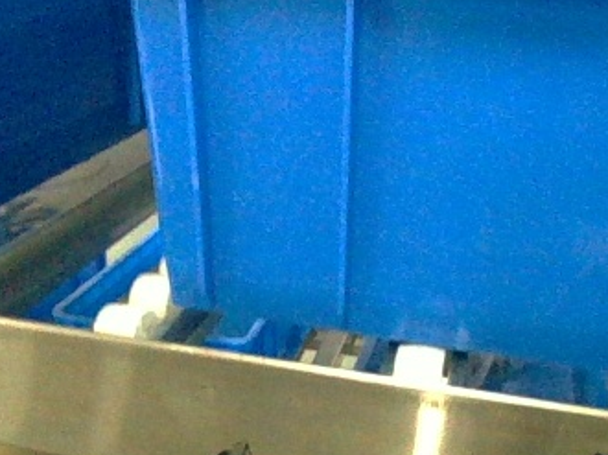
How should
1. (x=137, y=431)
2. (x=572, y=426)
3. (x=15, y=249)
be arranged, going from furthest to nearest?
(x=15, y=249) > (x=137, y=431) > (x=572, y=426)

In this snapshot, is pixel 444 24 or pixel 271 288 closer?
pixel 444 24

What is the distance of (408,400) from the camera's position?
0.279m

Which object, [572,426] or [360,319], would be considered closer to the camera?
[572,426]

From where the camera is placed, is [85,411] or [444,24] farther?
[85,411]

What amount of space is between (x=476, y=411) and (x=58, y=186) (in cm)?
31.7

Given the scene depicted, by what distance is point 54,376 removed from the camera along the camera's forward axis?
0.321 m

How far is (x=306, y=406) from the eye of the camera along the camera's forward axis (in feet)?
0.953

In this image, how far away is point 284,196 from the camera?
0.323 metres

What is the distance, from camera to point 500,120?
28.3 cm

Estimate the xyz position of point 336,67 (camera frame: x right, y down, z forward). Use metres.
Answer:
(0.013, -0.060, 0.294)

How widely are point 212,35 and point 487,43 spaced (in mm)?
106

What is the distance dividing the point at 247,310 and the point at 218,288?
0.057 feet

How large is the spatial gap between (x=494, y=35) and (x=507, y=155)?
44 millimetres

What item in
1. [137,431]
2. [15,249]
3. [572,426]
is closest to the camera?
[572,426]

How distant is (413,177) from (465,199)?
0.022 meters

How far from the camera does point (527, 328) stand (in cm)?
30.2

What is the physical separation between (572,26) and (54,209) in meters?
0.310

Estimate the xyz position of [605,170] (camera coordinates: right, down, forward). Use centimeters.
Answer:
(11.3, -2.1, 27.9)

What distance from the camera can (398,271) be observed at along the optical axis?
0.314 metres

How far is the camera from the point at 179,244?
33.7 centimetres

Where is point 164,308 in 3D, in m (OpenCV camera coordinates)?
(-0.065, 0.039, 0.354)

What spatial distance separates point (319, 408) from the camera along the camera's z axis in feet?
0.948
